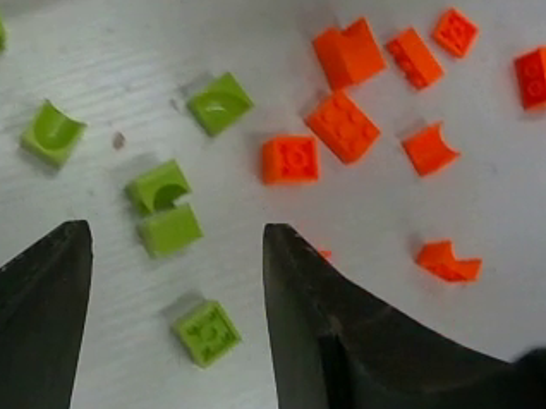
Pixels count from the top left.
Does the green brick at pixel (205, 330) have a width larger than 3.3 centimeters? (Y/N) N.
